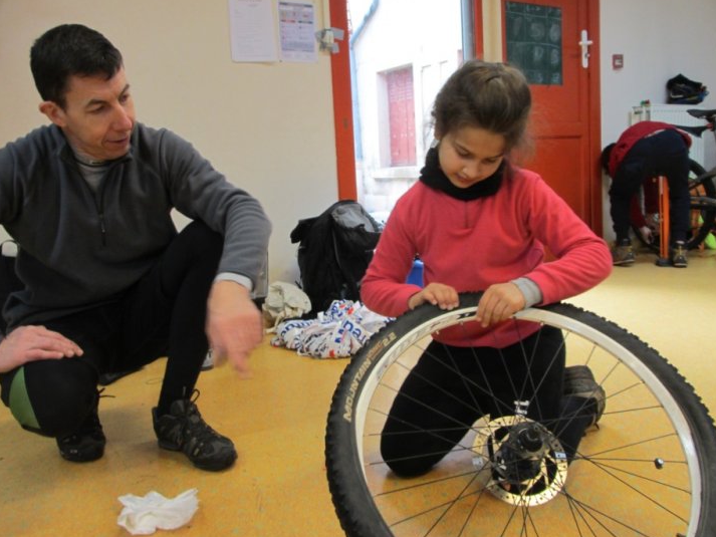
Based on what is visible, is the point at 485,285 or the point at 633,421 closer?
the point at 485,285

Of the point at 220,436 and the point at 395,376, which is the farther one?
the point at 395,376

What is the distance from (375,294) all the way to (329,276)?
1.56 metres

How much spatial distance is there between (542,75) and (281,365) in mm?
2799

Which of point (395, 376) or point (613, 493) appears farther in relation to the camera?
point (395, 376)

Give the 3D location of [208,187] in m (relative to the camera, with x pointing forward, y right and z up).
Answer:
(1.24, -0.32, 0.17)

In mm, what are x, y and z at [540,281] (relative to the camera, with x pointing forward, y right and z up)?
(959, 296, -21)

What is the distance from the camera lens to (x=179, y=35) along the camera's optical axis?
102 inches

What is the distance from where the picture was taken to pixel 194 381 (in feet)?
4.48

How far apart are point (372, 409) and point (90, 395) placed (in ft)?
2.22

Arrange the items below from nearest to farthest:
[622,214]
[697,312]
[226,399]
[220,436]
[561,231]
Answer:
[561,231]
[220,436]
[226,399]
[697,312]
[622,214]

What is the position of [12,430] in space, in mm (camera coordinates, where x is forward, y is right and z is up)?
(1568, -924, -433)

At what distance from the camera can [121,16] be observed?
248cm

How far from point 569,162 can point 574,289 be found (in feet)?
10.7

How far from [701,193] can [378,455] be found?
148 inches

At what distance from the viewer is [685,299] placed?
2.69 meters

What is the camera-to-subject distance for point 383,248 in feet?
3.81

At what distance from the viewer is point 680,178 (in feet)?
11.7

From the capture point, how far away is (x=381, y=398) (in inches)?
64.3

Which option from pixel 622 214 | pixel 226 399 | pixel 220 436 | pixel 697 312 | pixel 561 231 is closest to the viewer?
pixel 561 231

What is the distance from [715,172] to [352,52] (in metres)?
3.38

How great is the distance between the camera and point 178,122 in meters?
2.64

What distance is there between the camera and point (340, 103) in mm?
2997
